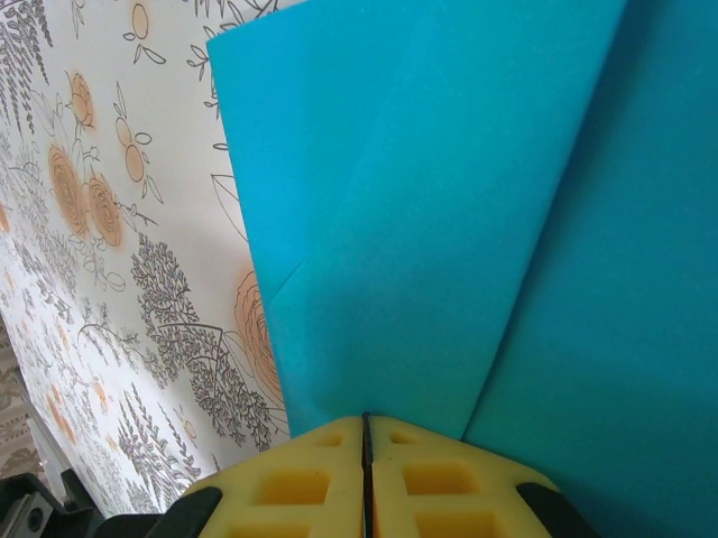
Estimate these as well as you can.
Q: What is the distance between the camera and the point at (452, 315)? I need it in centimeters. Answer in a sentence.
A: The camera is separated from the point at (452, 315) by 6.9 centimeters.
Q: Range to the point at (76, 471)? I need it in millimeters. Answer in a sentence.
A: From where the picture was taken, the point at (76, 471) is about 431 millimeters away.
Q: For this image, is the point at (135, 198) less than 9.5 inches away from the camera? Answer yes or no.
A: yes
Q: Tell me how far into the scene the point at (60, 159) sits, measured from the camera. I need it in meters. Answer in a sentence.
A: Relative to the camera, the point at (60, 159) sits at a depth of 0.185 meters.
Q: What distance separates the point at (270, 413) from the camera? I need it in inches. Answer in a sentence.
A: Seen from the camera, the point at (270, 413) lies at a depth of 4.8 inches.
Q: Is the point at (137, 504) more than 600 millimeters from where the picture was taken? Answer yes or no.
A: no
